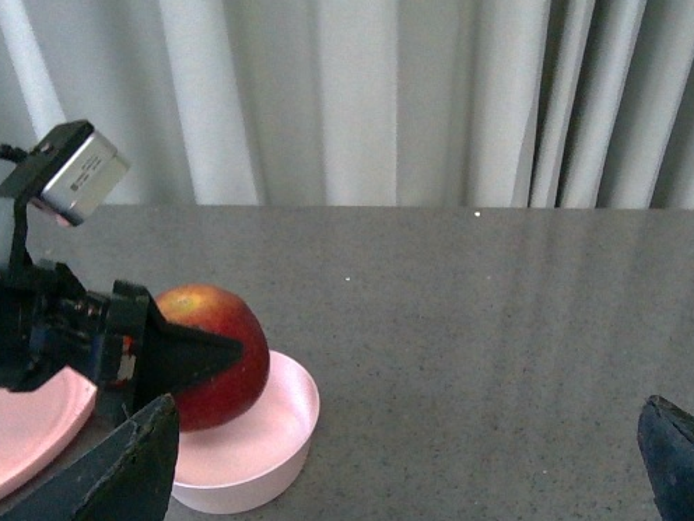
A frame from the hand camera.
camera depth of the spot at pixel 80,88: 668 mm
distance to the spot at pixel 675,111 minus distance to the spot at pixel 340,366: 157 mm
the spot at pixel 356,429 depth from viewpoint: 400 mm
closer: the spot at pixel 95,345 or the spot at pixel 518,492: the spot at pixel 95,345
the spot at pixel 614,193 range from camera: 699 mm
